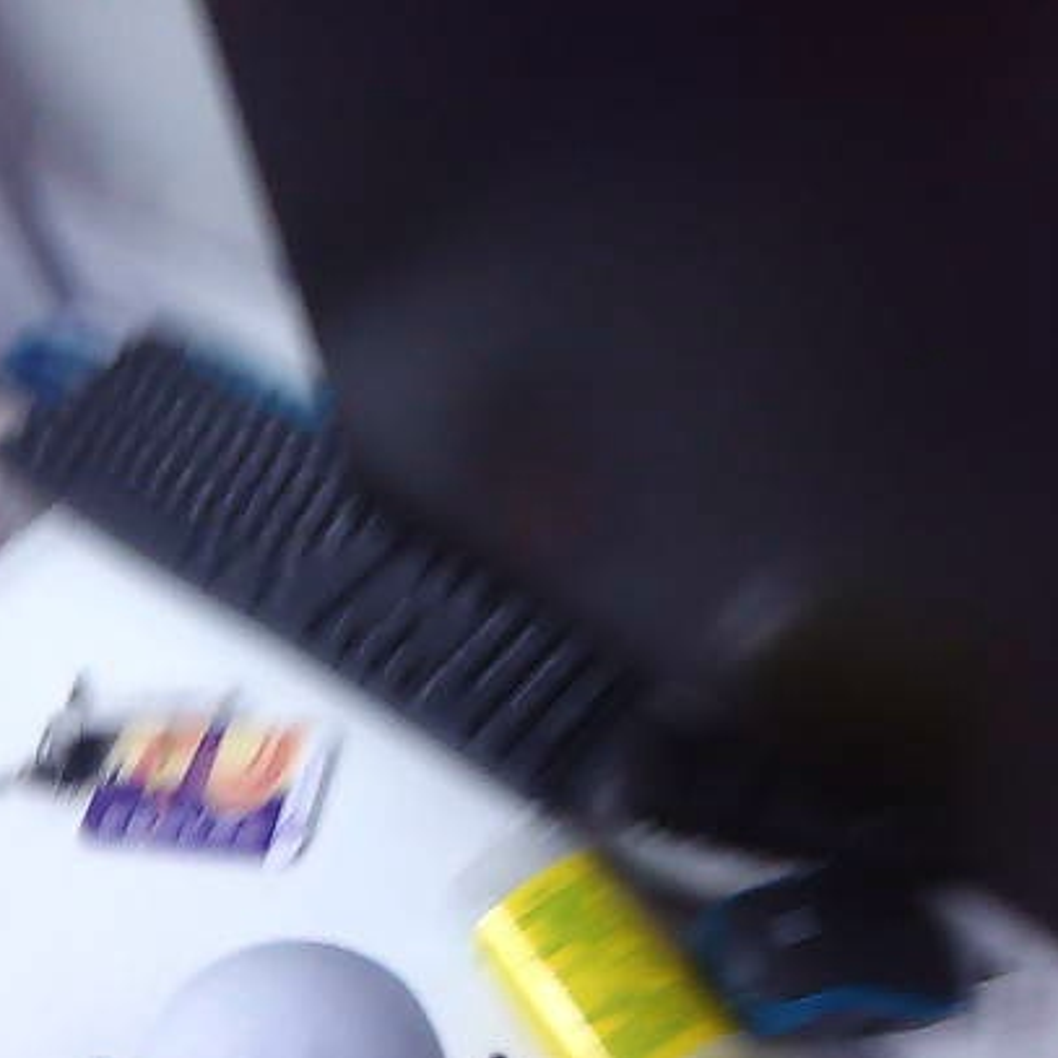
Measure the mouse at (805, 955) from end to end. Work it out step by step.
Real size ≈ 8.7 cm
Edge pixels: (706, 970), (948, 935)
Size in the image = √((948 − 706)² + (970 − 935)²) = 245 px
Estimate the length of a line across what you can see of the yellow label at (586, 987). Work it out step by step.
Real size ≈ 5.4 cm
Edge pixels: (535, 1025), (659, 934)
Size in the image = √((659 − 535)² + (1025 − 934)²) = 154 px
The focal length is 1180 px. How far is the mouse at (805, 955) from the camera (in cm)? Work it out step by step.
Depth = focal length × real size / size in the image = 1180 × 8.7 / 245 = 41.9 cm
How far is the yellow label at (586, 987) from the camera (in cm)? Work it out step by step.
Depth = focal length × real size / size in the image = 1180 × 5.4 / 154 = 41.4 cm
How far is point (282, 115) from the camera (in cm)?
37.1
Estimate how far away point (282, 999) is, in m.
0.10
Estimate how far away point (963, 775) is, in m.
0.34
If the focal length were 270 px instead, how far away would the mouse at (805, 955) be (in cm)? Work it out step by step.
Depth = focal length × real size / size in the image = 270 × 8.7 / 245 = 9.6 cm
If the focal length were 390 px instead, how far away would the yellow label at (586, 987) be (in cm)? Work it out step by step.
Depth = focal length × real size / size in the image = 390 × 5.4 / 154 = 13.7 cm
